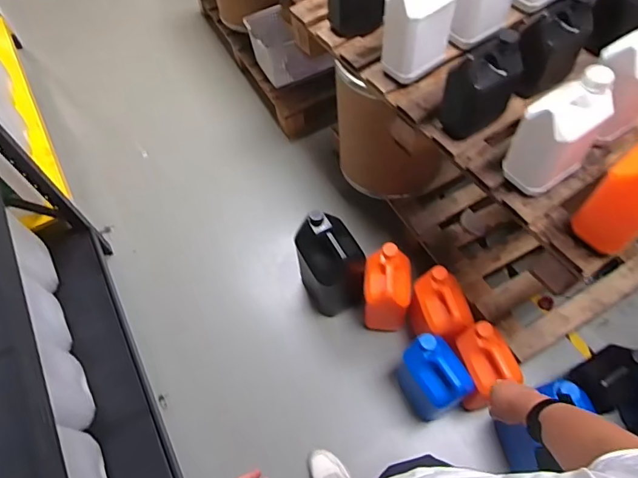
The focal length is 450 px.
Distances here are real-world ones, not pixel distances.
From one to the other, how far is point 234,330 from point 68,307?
1.838 ft

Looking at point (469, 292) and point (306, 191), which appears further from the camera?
point (306, 191)

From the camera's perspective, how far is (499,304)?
57.03 inches

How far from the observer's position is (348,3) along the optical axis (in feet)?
3.978

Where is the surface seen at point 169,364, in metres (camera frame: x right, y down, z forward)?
(-0.530, 0.444, 1.602)

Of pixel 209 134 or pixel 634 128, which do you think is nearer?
pixel 634 128

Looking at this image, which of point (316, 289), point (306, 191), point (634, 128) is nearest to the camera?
point (634, 128)

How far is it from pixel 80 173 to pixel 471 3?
1.699 meters

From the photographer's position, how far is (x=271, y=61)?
1915mm

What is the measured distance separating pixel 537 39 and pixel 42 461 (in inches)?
49.16

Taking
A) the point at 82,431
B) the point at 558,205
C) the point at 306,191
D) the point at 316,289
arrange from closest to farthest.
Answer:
the point at 558,205 < the point at 82,431 < the point at 316,289 < the point at 306,191

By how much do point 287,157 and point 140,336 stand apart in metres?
0.970

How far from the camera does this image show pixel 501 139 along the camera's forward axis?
1053 millimetres

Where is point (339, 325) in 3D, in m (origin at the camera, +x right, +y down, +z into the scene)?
(0.076, 0.314, 1.642)

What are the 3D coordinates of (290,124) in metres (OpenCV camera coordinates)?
(-0.126, -0.515, 2.028)

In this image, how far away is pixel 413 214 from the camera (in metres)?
1.695

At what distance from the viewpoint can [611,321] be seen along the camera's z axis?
1.546m

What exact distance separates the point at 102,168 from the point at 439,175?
1449mm

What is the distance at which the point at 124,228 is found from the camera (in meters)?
1.867

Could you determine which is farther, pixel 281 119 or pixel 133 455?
pixel 281 119

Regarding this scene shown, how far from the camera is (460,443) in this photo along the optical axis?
4.570ft

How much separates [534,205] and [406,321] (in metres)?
0.675

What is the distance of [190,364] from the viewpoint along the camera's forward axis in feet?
5.336
